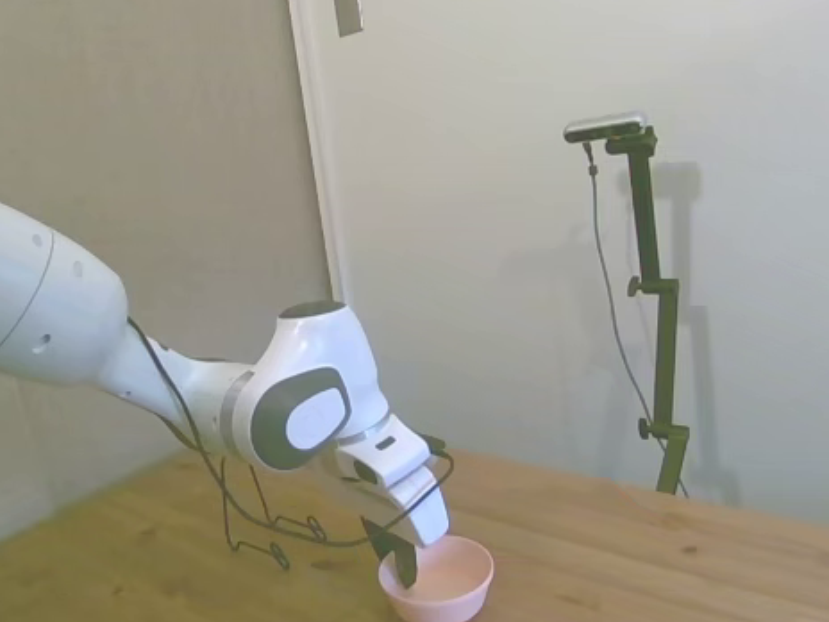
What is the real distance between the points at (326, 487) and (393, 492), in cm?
17.4
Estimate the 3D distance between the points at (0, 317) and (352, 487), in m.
0.43
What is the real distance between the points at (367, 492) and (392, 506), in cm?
4.6
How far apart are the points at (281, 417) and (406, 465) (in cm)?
14.2
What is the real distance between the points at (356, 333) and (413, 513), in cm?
18.4
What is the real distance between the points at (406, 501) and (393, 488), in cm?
1.7
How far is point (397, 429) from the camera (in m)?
0.72
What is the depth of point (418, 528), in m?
0.68
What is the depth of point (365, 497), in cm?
75.7
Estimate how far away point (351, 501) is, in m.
0.79
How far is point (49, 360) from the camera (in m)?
0.48
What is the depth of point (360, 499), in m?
0.77
